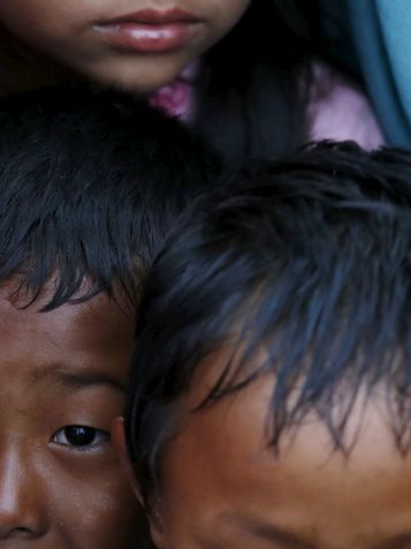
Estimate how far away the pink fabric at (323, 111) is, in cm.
207.3
